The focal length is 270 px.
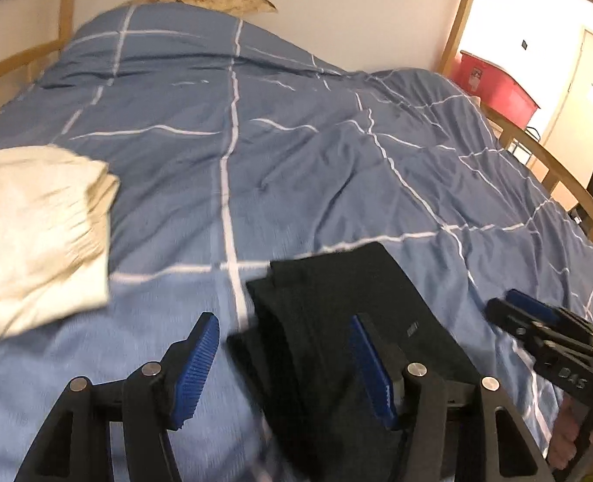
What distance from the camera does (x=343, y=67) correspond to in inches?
40.79

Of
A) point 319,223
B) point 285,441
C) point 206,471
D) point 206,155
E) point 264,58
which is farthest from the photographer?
point 264,58

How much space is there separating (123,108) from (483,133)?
1093 mm

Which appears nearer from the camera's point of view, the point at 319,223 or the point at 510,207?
the point at 319,223

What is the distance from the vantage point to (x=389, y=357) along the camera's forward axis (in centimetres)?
8.2

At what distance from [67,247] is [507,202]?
2.633ft

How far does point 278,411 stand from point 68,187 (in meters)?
0.225

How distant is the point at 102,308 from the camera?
0.158 meters

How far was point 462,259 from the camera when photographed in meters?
0.321

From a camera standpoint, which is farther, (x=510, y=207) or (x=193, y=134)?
(x=510, y=207)

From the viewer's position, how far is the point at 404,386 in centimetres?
6.9

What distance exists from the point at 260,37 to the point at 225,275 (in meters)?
0.828

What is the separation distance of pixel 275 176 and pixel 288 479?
342 millimetres

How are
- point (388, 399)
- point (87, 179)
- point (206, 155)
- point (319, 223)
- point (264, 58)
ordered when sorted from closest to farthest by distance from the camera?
point (388, 399) < point (87, 179) < point (319, 223) < point (206, 155) < point (264, 58)

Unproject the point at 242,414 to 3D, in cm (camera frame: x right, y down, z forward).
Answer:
(-3.4, 11.3, 14.5)

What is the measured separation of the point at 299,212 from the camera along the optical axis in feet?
1.028

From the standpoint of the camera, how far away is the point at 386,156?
49.6 cm

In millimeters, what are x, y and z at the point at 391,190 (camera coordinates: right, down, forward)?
(155, -83, 412)

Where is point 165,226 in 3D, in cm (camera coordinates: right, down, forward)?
(-13.0, -1.6, 24.3)

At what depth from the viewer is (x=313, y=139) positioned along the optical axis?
444 millimetres

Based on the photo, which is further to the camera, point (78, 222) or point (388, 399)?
point (78, 222)

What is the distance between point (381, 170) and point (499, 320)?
0.356 m

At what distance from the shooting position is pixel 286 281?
21.9 centimetres
